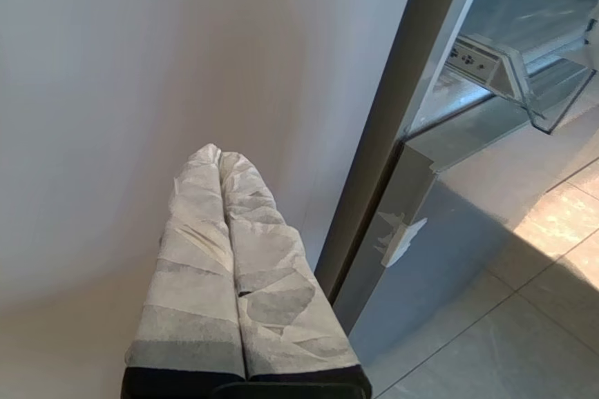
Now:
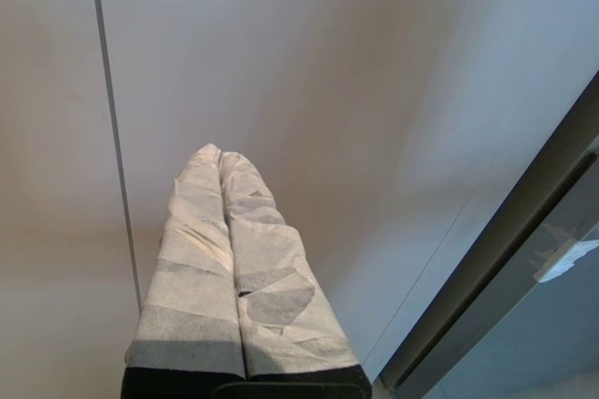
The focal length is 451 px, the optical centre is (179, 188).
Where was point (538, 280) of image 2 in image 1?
[386, 265]
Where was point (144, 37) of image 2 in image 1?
out of view
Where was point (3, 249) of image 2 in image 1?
out of view
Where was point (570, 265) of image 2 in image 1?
[407, 245]
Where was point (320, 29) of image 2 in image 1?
[72, 101]
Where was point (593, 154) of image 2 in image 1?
[401, 143]
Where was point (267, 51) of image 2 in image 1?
[13, 140]
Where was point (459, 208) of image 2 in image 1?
[301, 217]
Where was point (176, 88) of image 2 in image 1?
out of view
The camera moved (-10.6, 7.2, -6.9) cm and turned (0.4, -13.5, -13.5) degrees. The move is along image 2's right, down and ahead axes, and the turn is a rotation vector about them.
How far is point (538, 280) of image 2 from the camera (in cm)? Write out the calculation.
Same point in image 1: (386, 265)
Lens distortion: small
Corrected for the turn = (386, 265) rotated by (-0.4, 13.5, 13.5) degrees = (503, 347)
Parallax in y = 347 - 280 = 67 px
Pixels from centre = 347 - 188 = 159 px
Depth = (focal length * move down - pixels from centre * move ahead) / parallax = (451 * 7.2 - 159 * (-6.9)) / 67 = (3247.2 - (-1097.1)) / 67 = 4344.3 / 67 = 64.8 cm
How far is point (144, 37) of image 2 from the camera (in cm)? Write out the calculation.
Same point in image 1: out of view, so can't triangulate
Depth by eye: about 36.0 cm
